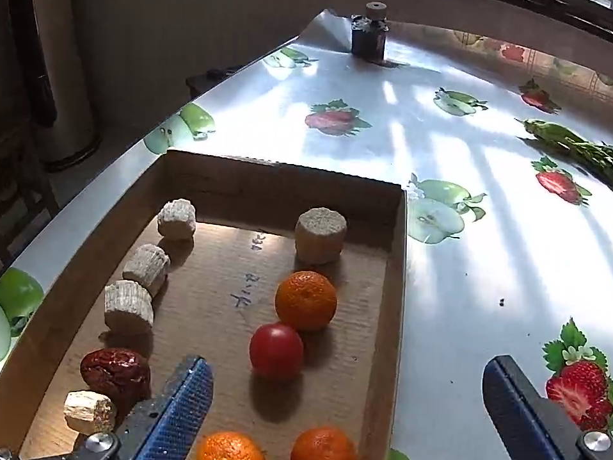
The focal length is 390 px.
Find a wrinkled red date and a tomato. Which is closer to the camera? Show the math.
Wrinkled red date: pixel (117, 373), depth ~ 17.4 cm
Tomato: pixel (277, 346), depth ~ 19.7 cm
Comparison: 17.4 < 19.7
Answer: wrinkled red date
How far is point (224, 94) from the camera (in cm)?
42.0
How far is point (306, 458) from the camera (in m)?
0.160
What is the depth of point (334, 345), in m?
0.231
